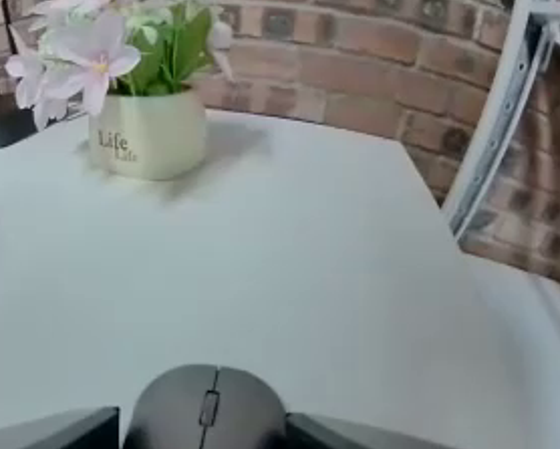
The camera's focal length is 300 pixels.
Of the spot at pixel [135, 447] and the spot at pixel [440, 242], the more remote from the camera is the spot at pixel [440, 242].
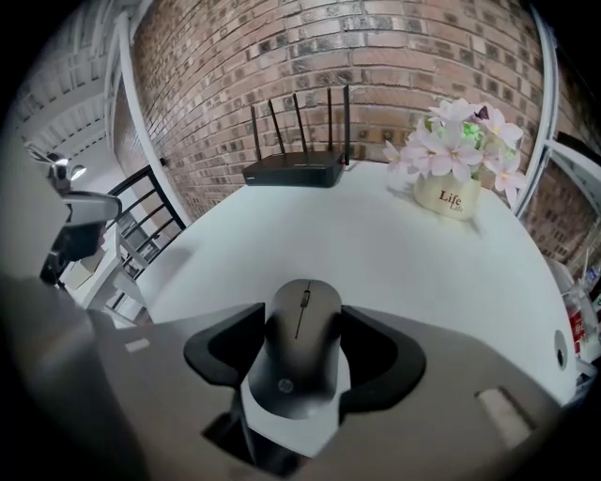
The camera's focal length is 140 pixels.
Of the router near [293, 172] and the mouse near [302, 352], the more remote from the camera is the router.
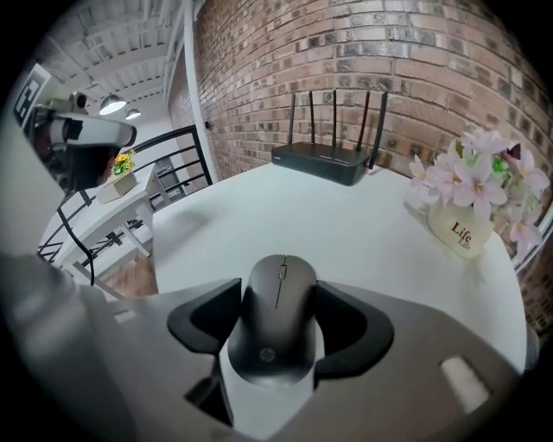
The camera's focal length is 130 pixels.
Of the mouse near [276, 319] and the router near [321, 161], the more remote from the camera is the router.
